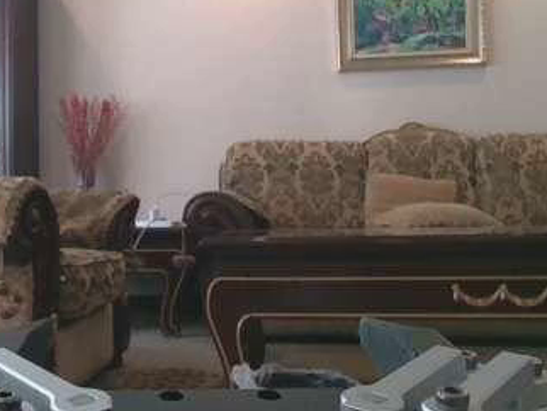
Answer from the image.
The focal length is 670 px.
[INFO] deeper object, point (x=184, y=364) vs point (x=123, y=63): point (x=123, y=63)
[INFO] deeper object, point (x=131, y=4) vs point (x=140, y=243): point (x=131, y=4)
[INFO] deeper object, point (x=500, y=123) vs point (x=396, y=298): point (x=500, y=123)
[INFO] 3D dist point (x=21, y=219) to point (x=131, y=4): 2.7 m
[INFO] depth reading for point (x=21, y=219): 1.5 m
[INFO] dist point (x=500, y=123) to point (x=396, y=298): 2.4 m
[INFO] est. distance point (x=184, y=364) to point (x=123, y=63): 2.1 m
